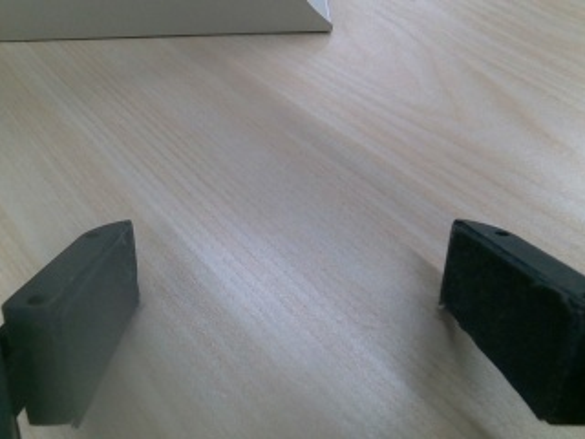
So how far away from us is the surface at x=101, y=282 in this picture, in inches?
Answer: 2.8 in.
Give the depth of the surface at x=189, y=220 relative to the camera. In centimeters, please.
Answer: 11.3 cm.
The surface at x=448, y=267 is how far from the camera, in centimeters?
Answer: 8.9 cm.
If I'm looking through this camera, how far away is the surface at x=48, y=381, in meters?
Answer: 0.058 m.
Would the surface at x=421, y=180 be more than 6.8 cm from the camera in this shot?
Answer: Yes.
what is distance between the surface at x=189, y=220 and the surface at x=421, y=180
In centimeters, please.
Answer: 7.1 cm.
